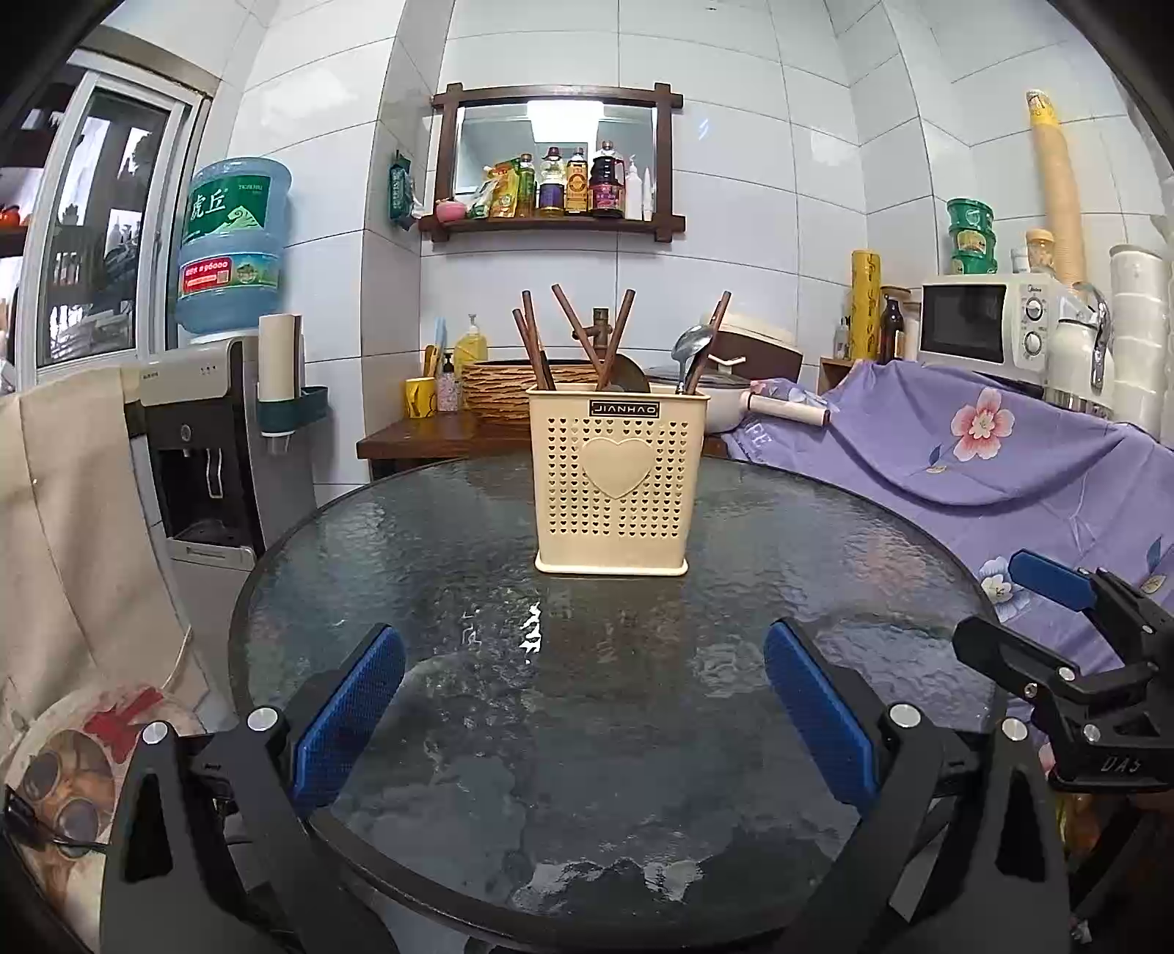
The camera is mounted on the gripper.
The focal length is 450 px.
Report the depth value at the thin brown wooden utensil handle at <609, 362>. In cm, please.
36.1 centimetres
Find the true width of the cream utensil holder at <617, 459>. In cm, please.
13.0 centimetres
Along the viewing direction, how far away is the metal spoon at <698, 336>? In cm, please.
38.5 centimetres
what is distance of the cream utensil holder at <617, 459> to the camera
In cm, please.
35.0 centimetres
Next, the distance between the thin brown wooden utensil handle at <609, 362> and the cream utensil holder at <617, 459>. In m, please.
0.082 metres
